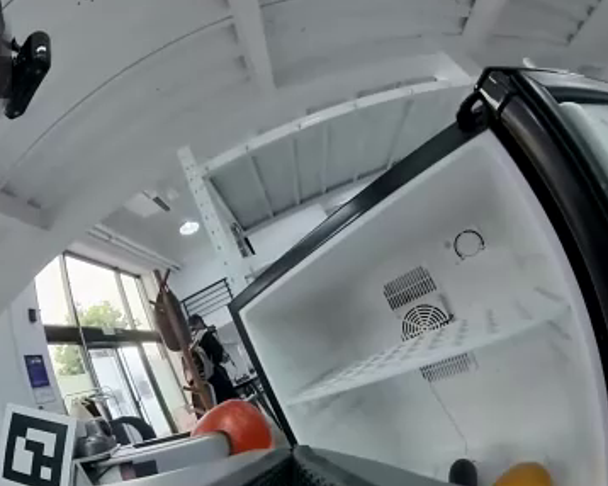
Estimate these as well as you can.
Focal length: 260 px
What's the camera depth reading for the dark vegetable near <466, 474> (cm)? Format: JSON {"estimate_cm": 23.2}
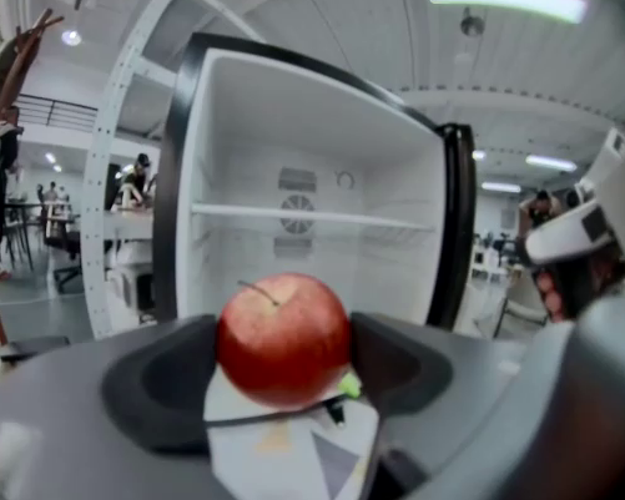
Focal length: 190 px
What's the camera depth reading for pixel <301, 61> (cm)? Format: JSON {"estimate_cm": 14.2}
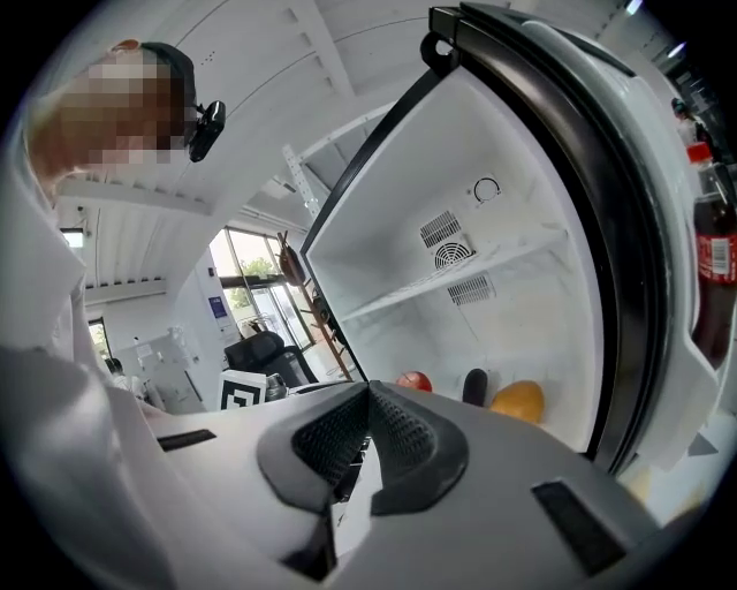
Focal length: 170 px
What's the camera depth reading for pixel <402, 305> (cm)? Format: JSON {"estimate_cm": 46.1}
